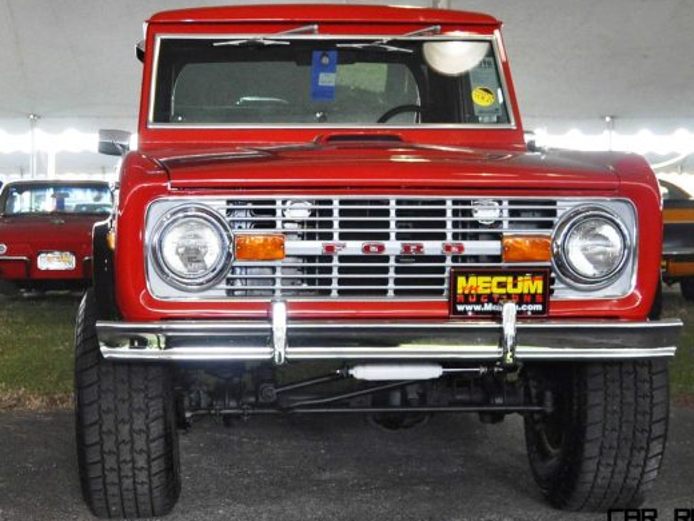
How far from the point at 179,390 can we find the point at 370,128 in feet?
4.57

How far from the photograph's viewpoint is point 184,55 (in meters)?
4.97

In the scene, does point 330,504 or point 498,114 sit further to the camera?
point 498,114

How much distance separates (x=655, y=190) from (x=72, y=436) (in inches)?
119

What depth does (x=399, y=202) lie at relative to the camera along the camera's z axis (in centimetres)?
361

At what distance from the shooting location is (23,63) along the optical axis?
2052 cm

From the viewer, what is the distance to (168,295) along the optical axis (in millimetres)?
3603

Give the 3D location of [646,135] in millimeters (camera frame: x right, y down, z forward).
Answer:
(6713, -2796, 25855)

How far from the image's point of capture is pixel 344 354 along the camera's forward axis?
3437 mm

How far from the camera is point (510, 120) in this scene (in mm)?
4977

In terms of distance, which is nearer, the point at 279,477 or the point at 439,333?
the point at 439,333

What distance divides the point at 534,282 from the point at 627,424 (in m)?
0.66

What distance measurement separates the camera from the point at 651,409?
388 cm

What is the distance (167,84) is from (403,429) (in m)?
1.95

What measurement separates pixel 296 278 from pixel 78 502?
4.14 ft

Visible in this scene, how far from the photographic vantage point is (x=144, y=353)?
3.44m

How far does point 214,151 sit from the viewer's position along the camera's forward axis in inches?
163

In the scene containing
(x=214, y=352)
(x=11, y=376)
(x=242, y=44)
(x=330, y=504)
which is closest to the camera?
(x=214, y=352)

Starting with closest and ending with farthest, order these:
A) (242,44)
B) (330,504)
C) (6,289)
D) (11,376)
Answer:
(330,504), (242,44), (11,376), (6,289)

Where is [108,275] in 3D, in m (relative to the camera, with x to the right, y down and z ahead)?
(-0.83, 0.05, 4.03)

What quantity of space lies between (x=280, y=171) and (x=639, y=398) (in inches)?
56.2

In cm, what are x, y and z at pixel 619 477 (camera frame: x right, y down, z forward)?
(92, 73, 392)
